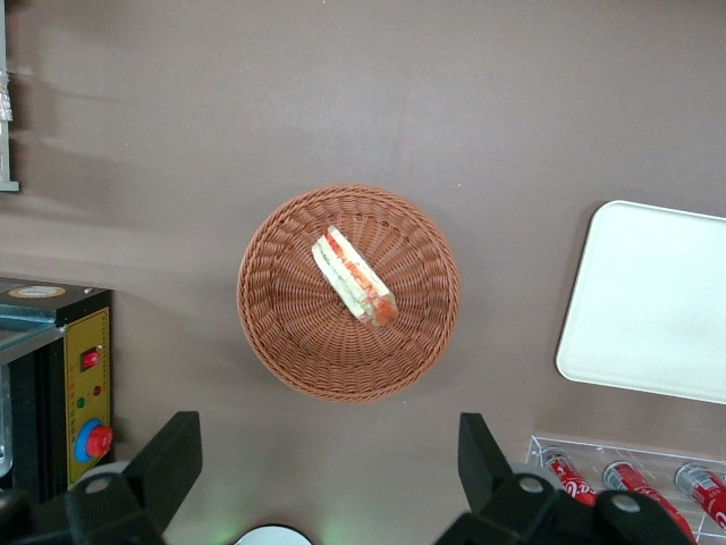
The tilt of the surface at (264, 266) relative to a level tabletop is 58 deg.
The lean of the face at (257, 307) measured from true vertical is 29 deg.
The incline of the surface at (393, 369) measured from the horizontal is 53 deg.
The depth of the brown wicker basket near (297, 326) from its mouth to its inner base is 45 millimetres.
